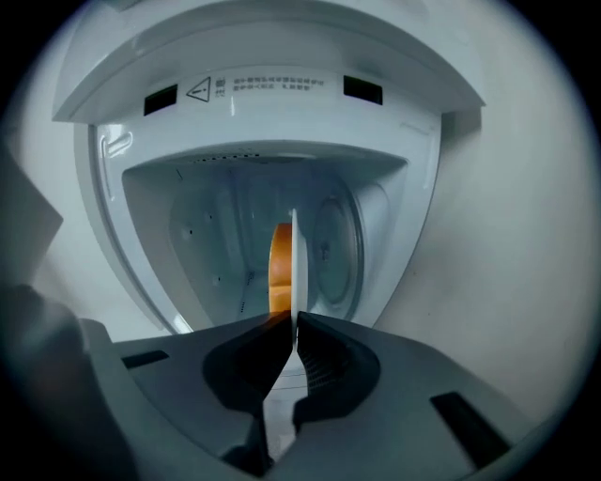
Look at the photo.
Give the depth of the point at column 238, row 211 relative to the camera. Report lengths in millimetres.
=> 297 mm.
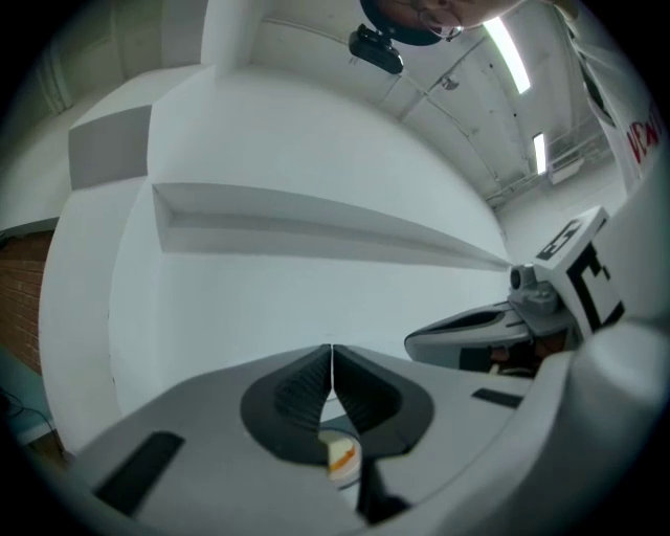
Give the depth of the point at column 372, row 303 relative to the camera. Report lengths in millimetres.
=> 645 mm.
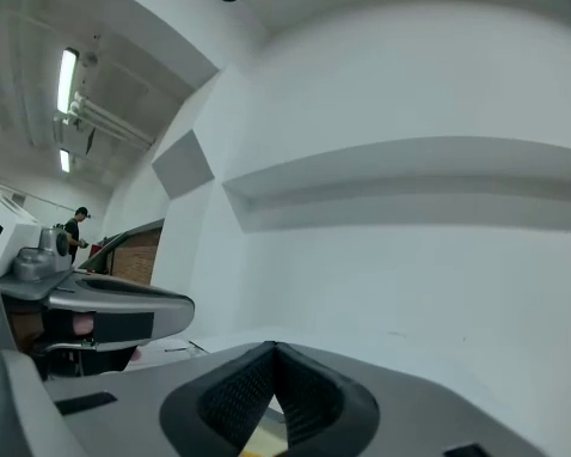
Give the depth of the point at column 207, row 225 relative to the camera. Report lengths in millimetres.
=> 613 mm.
